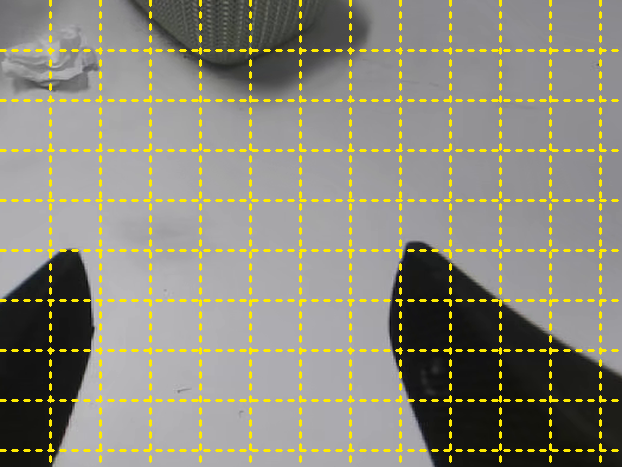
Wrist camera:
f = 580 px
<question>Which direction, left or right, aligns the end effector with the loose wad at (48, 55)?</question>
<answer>left</answer>
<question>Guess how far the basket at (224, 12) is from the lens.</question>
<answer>around 38.5 centimeters</answer>
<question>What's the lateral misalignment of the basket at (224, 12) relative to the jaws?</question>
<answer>left 0.8 centimeters</answer>
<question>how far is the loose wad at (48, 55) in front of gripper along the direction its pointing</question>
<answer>around 33.0 centimeters</answer>
